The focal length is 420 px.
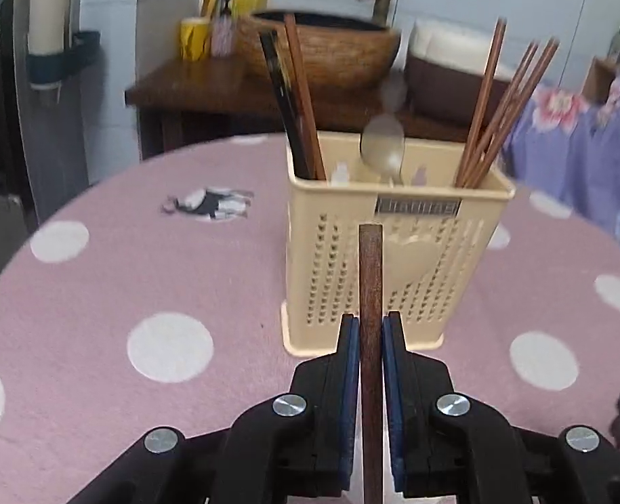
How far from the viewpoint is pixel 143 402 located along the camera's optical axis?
0.270 m

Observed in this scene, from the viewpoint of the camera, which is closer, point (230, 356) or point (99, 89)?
point (230, 356)

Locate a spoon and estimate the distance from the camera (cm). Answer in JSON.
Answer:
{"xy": [383, 152], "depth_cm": 26.6}

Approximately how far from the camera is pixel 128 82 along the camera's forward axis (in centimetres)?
83.4

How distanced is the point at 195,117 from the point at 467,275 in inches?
30.20

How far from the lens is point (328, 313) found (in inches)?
11.58

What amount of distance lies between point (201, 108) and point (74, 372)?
0.651 metres

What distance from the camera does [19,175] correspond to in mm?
704

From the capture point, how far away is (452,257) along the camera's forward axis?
26.7 centimetres

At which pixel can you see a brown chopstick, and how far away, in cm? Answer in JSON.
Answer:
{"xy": [370, 306], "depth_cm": 12.0}

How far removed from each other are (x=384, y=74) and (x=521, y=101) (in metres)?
0.694

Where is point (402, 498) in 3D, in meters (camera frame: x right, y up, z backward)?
(0.053, -0.160, -0.229)

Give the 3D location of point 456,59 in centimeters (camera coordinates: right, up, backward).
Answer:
(26.4, 35.6, -67.7)

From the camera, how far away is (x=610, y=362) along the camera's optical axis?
318mm

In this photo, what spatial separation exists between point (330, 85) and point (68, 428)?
773 millimetres

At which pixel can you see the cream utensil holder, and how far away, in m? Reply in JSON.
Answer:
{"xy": [398, 252], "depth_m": 0.257}

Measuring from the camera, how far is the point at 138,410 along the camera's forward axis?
26.5cm

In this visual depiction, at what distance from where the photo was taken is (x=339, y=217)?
0.778ft

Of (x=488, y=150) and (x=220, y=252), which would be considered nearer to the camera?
(x=488, y=150)

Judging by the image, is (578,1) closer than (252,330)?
No

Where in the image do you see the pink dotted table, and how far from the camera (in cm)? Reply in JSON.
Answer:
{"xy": [112, 279], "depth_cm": 36.1}
